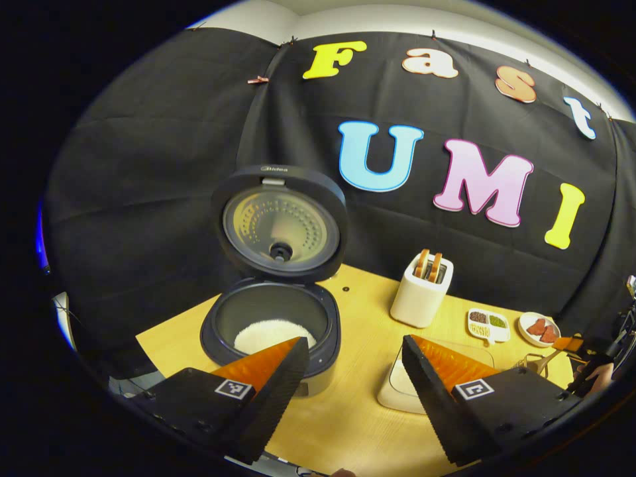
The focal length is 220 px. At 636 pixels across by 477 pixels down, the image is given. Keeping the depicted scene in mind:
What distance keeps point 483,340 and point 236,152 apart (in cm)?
129.8

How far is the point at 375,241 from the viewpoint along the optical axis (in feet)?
2.642

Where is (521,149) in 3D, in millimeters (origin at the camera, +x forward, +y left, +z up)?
(409, -683, 374)

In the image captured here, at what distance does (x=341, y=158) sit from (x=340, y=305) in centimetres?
61.6

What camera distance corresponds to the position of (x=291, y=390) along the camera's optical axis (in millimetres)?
92

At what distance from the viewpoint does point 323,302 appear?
37.1 centimetres

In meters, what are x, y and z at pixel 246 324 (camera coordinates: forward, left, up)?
(0.393, 0.156, -0.200)

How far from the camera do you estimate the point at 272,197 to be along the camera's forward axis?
303 mm

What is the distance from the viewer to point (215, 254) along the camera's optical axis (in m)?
0.967

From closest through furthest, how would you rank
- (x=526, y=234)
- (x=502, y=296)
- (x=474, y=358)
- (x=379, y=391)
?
1. (x=379, y=391)
2. (x=474, y=358)
3. (x=526, y=234)
4. (x=502, y=296)

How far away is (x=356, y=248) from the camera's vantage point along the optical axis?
85.5 cm

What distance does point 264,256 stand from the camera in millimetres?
401

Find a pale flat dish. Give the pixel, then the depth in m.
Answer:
(395, 390), 0.231 m

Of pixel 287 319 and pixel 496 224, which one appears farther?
pixel 496 224

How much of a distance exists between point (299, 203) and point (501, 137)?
74.9cm

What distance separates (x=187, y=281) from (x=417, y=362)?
1012 mm

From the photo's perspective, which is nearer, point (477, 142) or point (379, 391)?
point (379, 391)

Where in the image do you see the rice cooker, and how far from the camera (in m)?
[269,331], 0.394 m

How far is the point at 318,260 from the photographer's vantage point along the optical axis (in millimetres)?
388
